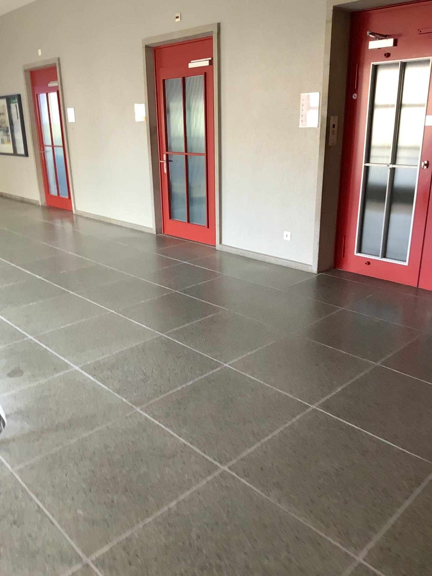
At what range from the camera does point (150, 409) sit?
2613 millimetres

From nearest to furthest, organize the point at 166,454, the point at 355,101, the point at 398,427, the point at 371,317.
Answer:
1. the point at 166,454
2. the point at 398,427
3. the point at 371,317
4. the point at 355,101

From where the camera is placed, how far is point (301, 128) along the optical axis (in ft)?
15.2

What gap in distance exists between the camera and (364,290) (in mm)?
4398

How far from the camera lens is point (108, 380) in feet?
9.59

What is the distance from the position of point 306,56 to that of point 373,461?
12.1 feet

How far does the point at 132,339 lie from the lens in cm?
347

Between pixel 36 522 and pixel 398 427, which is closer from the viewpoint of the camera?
pixel 36 522

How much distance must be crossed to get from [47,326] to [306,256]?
104 inches

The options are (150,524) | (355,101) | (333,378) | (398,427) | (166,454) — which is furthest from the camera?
(355,101)

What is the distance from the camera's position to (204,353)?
325cm

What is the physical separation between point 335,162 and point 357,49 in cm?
98

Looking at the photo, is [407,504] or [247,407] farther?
[247,407]

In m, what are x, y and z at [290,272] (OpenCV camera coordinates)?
(0.75, -0.14, 4.89)

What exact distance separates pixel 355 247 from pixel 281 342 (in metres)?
1.87

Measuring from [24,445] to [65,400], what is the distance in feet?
1.33

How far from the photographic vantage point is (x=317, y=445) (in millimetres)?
2309

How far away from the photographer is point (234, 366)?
3.07m

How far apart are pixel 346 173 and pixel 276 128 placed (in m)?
0.83

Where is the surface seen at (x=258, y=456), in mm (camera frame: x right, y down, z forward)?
(195, 793, 2238)

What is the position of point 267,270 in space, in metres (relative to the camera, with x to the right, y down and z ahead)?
(0.52, -0.17, 4.94)

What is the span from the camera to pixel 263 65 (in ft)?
15.4

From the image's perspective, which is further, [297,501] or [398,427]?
[398,427]
